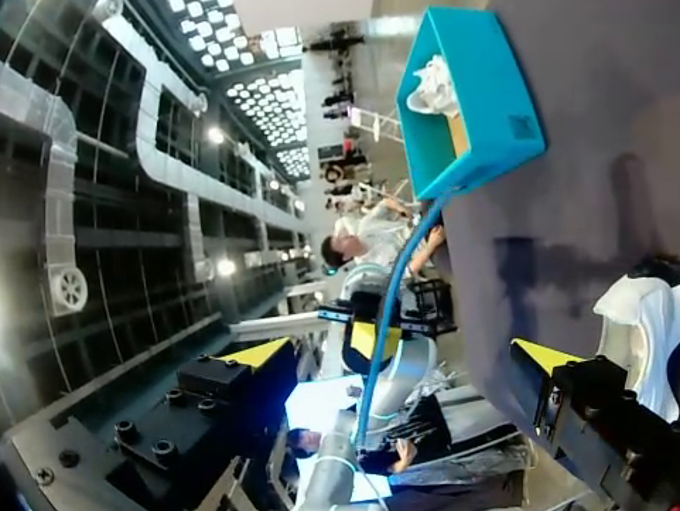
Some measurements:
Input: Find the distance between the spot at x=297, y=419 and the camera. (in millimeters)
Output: Somewhere near 2032 mm.
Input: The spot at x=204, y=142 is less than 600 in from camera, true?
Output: Yes
